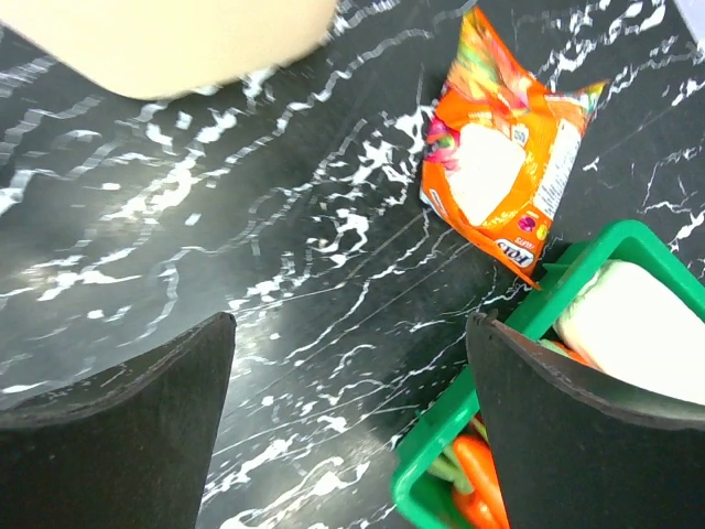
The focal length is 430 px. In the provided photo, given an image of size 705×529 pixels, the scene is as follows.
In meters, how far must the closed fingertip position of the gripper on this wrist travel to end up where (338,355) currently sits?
0.183

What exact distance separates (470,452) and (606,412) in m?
0.229

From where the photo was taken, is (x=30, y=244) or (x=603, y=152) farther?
(x=603, y=152)

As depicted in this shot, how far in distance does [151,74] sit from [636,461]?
0.286m

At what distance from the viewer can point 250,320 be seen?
12.48 inches

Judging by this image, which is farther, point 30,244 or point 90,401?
point 30,244

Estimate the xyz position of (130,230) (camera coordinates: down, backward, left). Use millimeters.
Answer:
(-27, -303, 160)

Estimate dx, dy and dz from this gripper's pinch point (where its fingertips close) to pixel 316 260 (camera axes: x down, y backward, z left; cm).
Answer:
(-2.6, -17.1, 2.8)

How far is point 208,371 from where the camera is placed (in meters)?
0.120

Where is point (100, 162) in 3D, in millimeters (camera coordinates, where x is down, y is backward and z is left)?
(-74, -298, 178)

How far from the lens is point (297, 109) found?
0.313 metres

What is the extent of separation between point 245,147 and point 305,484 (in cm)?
25.7

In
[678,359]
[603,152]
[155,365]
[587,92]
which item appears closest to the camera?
[155,365]

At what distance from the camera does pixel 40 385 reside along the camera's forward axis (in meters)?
0.301

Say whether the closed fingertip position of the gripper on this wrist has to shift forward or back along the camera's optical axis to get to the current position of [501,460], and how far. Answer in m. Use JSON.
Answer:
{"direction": "back", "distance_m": 0.034}

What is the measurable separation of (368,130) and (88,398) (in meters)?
0.280

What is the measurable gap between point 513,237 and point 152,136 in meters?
0.265

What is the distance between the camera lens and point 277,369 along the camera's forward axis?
32.1cm

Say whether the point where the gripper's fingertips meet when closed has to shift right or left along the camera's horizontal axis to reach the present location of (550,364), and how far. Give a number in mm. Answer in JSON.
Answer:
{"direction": "right", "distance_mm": 45}

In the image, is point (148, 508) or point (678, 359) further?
point (678, 359)

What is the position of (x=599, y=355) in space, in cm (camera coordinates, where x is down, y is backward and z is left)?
(5.9, -29.3, -16.7)

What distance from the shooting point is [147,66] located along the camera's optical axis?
0.778ft

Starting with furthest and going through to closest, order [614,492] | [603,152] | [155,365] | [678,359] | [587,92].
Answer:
[603,152] > [587,92] > [678,359] > [155,365] > [614,492]

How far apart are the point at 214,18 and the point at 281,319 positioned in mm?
196

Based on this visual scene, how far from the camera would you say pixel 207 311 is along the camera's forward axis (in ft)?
1.026

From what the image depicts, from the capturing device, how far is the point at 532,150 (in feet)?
0.919

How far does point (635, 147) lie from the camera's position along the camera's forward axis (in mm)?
347
